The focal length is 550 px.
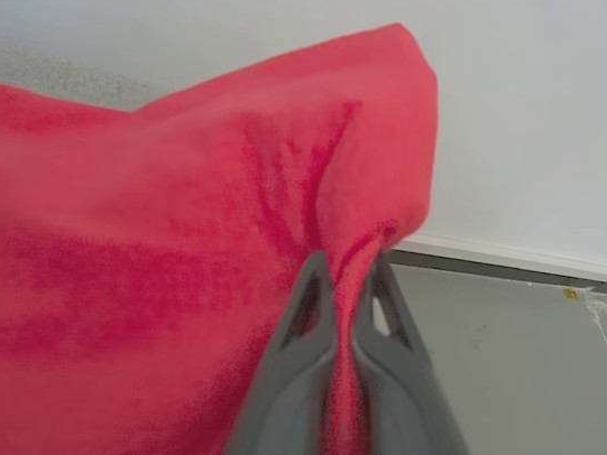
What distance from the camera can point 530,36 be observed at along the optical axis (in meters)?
0.45

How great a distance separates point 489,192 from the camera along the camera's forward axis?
61.2 centimetres

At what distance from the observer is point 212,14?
407 mm

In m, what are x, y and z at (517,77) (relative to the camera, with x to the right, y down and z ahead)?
(0.192, -0.136, 0.481)

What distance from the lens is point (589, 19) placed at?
17.21 inches

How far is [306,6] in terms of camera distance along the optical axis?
1.340 feet

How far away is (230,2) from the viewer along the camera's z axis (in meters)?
0.40

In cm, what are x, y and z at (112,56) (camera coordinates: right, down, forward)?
(-14.1, -12.7, 42.8)

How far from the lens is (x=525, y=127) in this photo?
0.53 m

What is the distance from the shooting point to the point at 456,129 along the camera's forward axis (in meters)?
0.53

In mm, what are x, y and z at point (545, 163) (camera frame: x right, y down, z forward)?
(264, -72, 579)

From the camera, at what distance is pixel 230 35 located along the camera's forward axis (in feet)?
1.39
